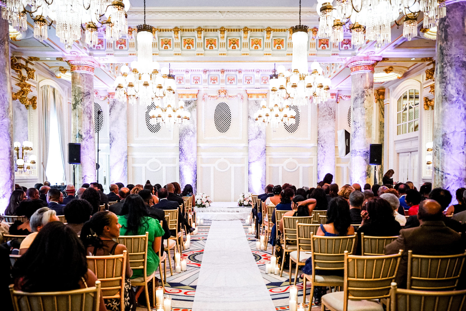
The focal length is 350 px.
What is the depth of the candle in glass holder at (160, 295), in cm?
371.5
